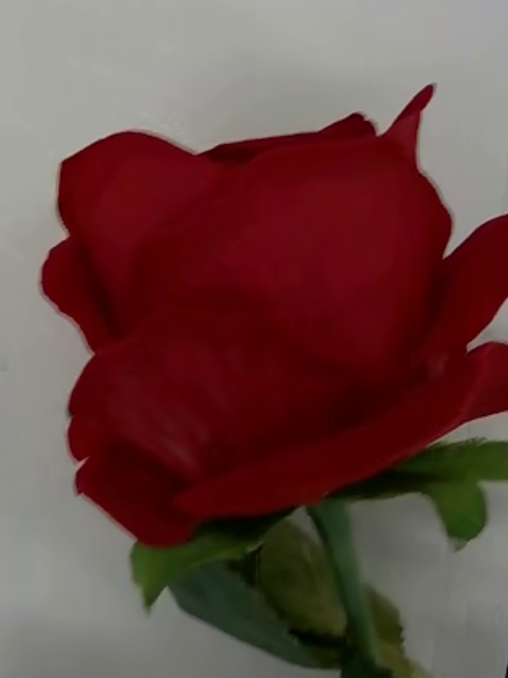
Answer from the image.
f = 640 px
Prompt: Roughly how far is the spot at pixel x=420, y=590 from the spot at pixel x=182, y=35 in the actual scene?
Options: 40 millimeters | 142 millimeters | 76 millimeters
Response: 142 millimeters

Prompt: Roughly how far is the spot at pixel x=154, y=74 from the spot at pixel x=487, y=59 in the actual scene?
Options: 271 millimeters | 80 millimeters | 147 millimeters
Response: 80 millimeters

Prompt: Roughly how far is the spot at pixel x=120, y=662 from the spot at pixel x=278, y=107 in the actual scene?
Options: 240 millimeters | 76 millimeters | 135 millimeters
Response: 135 millimeters

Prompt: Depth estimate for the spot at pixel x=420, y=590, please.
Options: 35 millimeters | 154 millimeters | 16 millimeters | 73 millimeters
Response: 154 millimeters

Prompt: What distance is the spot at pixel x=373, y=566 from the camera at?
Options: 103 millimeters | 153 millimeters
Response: 153 millimeters

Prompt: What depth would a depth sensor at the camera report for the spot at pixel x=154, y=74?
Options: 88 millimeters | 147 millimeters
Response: 147 millimeters

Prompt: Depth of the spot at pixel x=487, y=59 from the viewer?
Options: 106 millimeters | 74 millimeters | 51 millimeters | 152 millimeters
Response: 152 millimeters

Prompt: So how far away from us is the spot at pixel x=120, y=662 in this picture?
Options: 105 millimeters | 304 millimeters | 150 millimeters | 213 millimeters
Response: 150 millimeters

